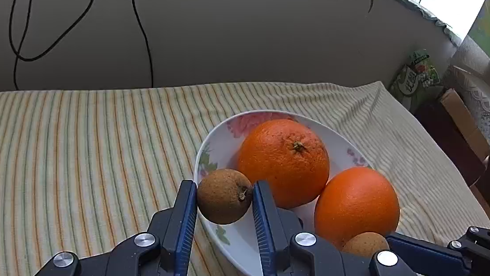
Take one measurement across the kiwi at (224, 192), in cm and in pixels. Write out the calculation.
Physical span ≈ 2.5 cm
Edges: (224, 168), (224, 224)
Apparent span = 224 - 168 = 56 px
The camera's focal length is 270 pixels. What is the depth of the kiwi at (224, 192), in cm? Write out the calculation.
Distance from the camera = focal length * physical span / apparent span = 270 * 2.5 / 56 = 12.1 cm
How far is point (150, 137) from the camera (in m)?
0.241
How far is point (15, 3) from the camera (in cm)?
26.4
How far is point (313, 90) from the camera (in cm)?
37.8
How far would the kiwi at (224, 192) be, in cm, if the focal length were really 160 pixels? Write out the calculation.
Distance from the camera = focal length * physical span / apparent span = 160 * 2.5 / 56 = 7.1 cm
